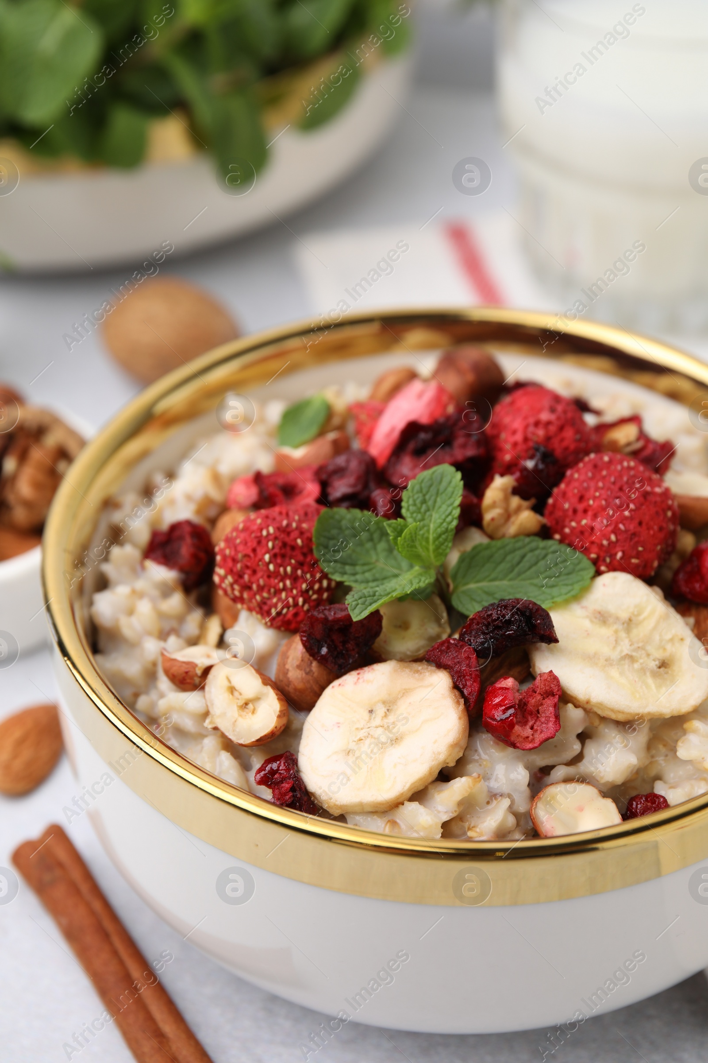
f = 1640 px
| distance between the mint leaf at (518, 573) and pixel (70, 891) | 0.109 m |
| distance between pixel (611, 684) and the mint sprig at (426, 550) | 0.040 m |
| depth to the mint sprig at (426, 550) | 0.287 m |
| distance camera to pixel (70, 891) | 0.318 m |
